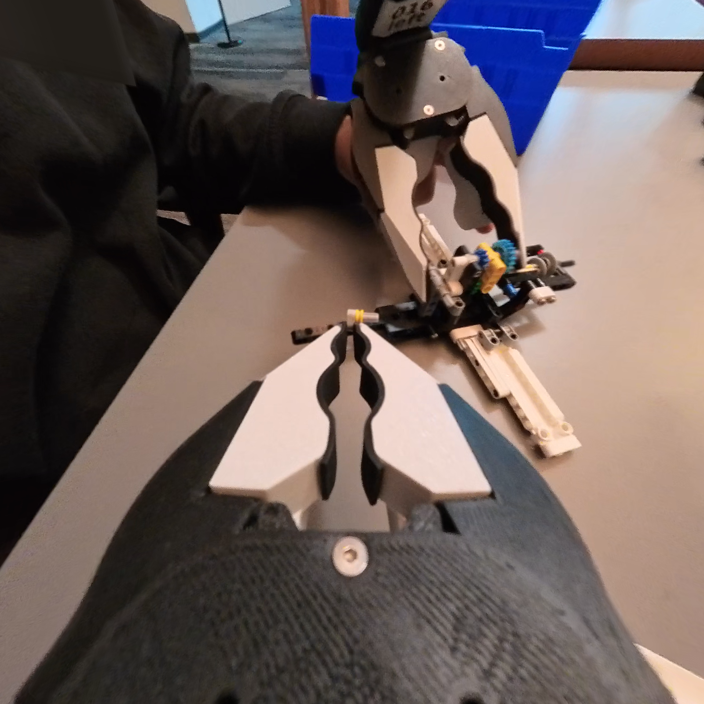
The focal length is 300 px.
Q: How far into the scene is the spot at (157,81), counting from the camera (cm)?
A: approximately 29.2 centimeters
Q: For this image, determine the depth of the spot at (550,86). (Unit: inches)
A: approximately 11.2 inches
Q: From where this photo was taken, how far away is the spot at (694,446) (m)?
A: approximately 0.177 meters
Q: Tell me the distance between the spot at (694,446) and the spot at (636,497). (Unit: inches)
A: approximately 2.1 inches
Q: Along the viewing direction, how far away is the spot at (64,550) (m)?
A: approximately 0.168 meters
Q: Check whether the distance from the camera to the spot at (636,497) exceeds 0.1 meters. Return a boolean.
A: true
